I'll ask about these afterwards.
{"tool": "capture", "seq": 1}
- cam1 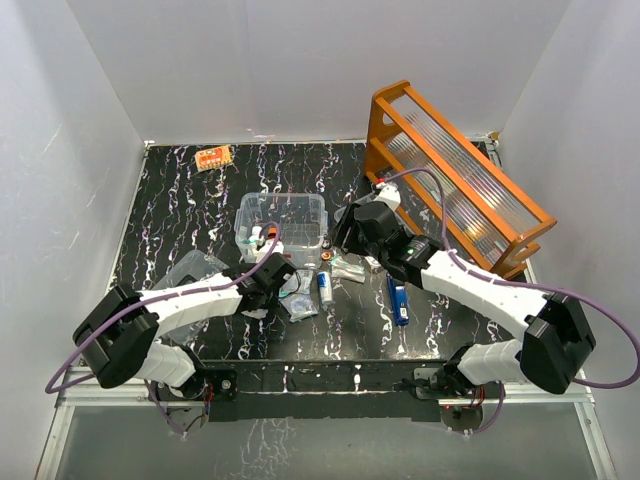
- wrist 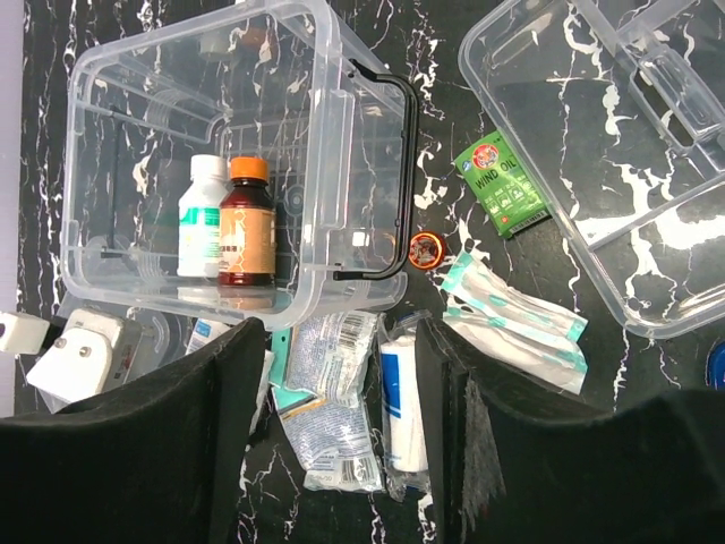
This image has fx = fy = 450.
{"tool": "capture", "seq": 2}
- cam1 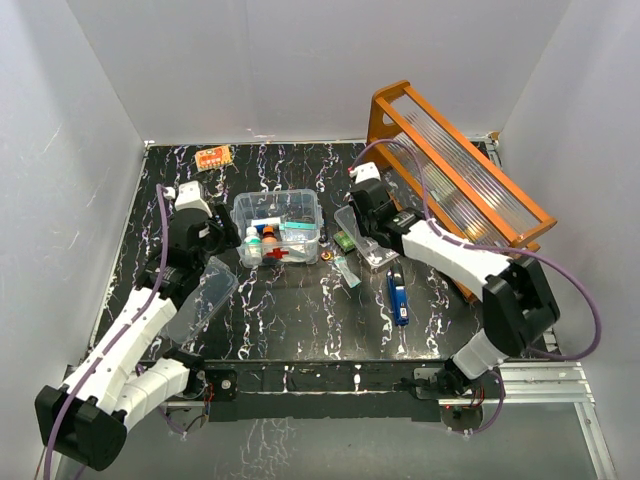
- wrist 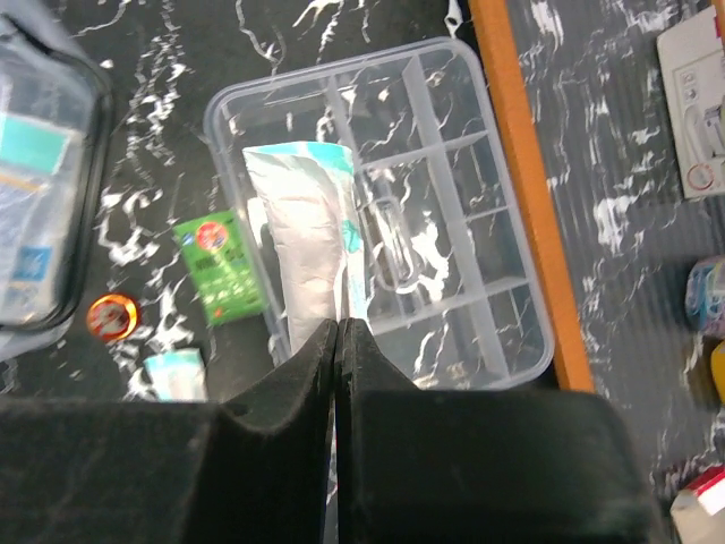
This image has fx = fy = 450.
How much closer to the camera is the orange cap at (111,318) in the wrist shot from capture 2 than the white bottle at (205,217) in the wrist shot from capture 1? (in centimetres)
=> 11.3cm
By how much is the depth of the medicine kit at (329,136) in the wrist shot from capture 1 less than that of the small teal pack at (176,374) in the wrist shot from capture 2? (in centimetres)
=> 4.6cm
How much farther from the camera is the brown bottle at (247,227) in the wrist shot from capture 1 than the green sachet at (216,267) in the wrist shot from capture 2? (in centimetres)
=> 9.7cm
